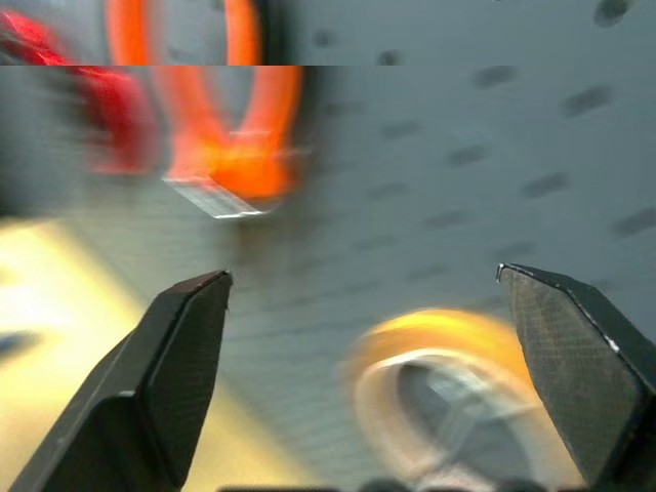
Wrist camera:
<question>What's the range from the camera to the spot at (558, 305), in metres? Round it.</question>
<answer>0.08 metres</answer>
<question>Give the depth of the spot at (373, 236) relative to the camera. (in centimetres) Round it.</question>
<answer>17 centimetres</answer>
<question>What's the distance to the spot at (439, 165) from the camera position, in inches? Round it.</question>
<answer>5 inches</answer>
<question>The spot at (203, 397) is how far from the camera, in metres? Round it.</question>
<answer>0.08 metres</answer>
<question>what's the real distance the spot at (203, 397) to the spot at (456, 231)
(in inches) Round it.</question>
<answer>4 inches</answer>
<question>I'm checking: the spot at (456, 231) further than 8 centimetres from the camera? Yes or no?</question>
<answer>yes</answer>
